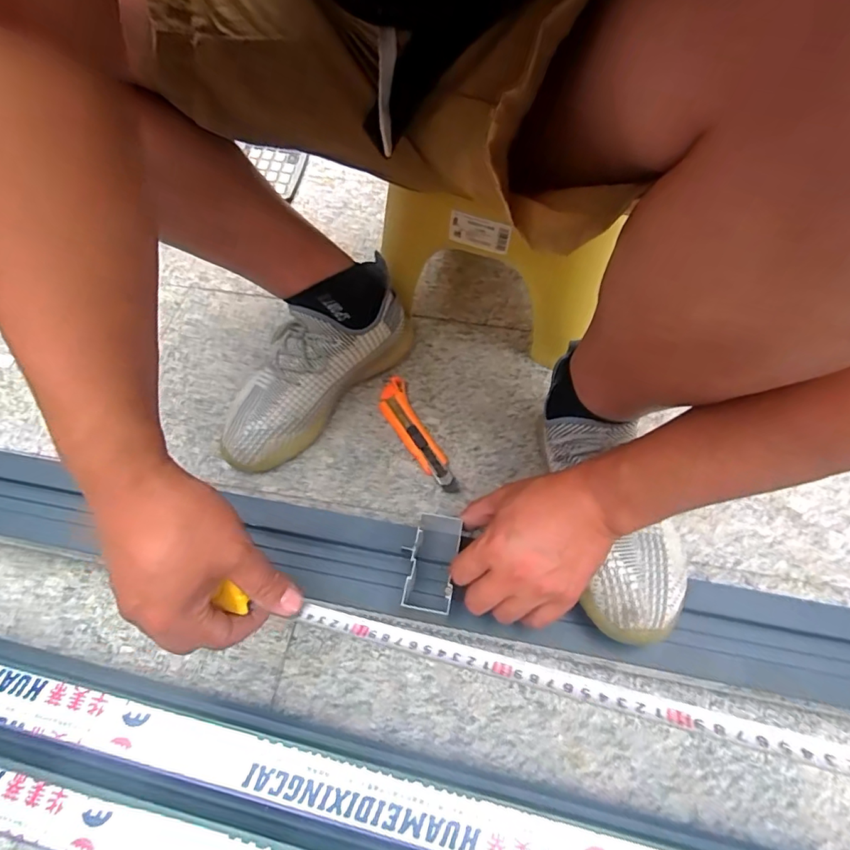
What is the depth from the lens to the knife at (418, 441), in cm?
59.7
